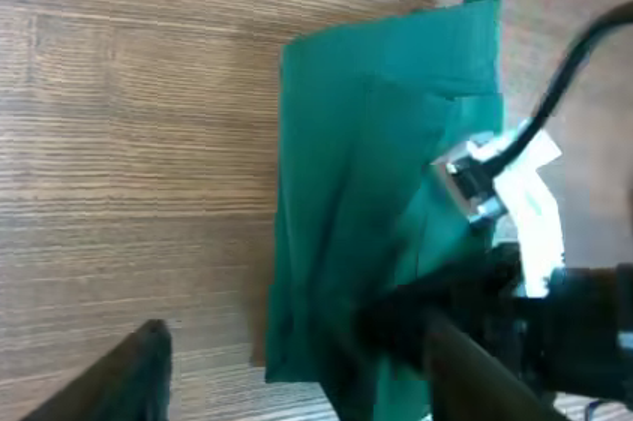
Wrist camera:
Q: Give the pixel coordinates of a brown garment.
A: This photo doesn't show any brown garment.
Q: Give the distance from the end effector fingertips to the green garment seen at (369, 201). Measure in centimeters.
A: Estimated at 19.2 centimeters.
